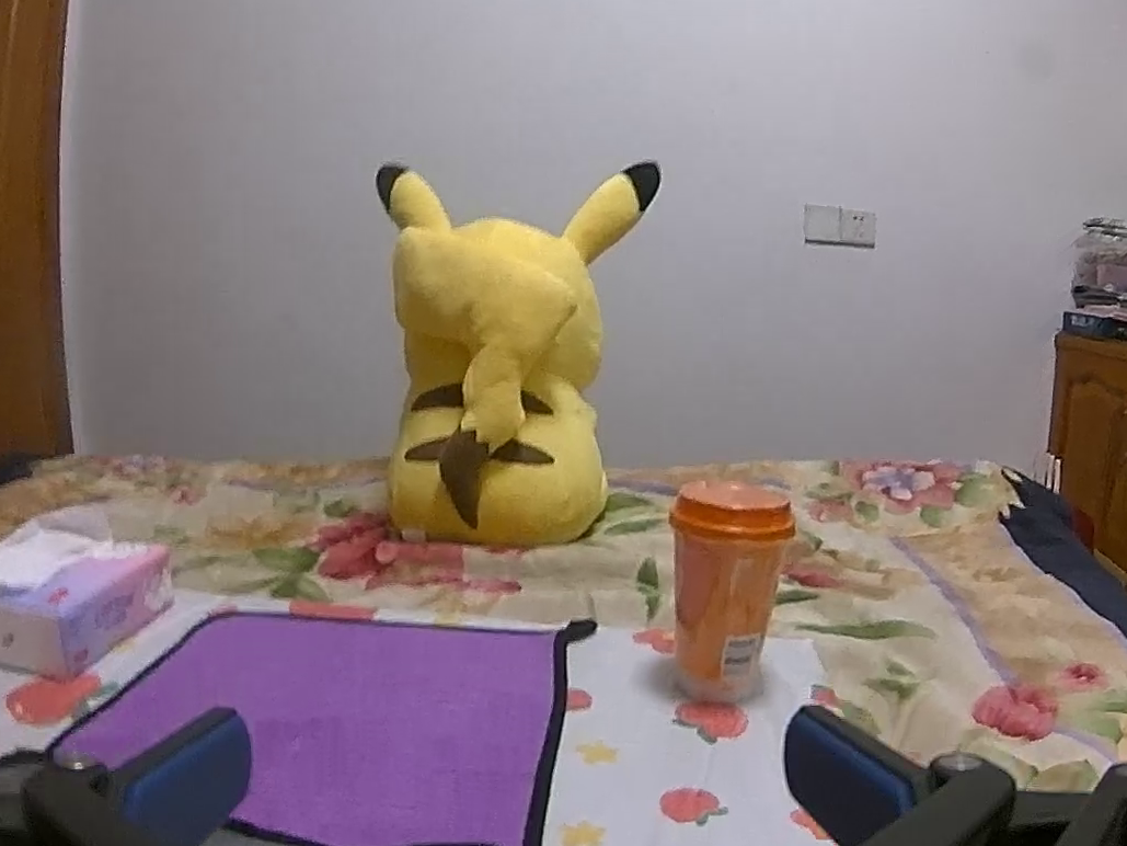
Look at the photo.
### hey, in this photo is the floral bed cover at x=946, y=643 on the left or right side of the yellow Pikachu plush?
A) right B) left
A

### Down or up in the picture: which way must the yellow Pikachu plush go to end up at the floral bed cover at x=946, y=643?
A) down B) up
A

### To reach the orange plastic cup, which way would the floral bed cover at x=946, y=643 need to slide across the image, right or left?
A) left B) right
A

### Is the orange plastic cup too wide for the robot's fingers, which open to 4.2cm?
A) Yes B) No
A

